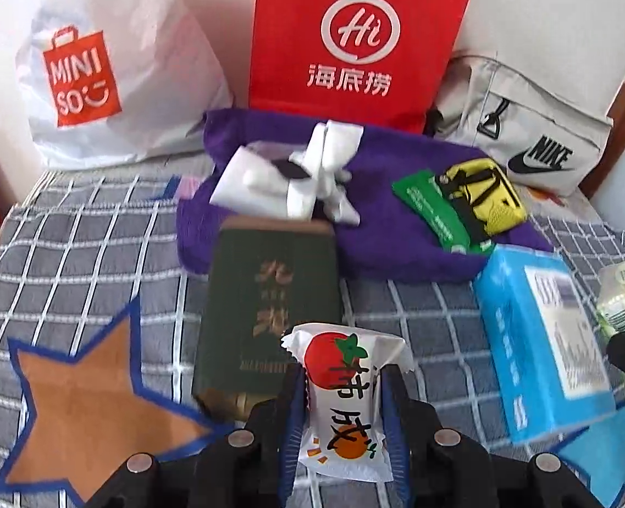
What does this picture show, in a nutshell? A robotic gripper is holding a small snack-like packet over a checked cloth, with boxes, packages and branded bags around it.
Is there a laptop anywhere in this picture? No, there is no laptop in view.
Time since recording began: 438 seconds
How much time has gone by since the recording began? 438 seconds
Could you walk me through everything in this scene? A black gripper with blue pads holds a small white packet printed with fruit and Chinese characters, above a grey checked cloth with star shapes. Around it are a dark green box, a light blue box and a purple cloth with a white bundle and some green and yellow packaging on it. Behind those stand a white Miniso bag, a red bag with a white "Hi" logo and a pale Nike bag.
The spot at [587, 266] and the purple towel at [392, 248]: which one is nearer to the camera? Reply in plain English. The purple towel at [392, 248] is closer.
Need depth of the spot at [448, 122] from the camera. Reply in plain English. The camera is 42.2 cm from the spot at [448, 122].
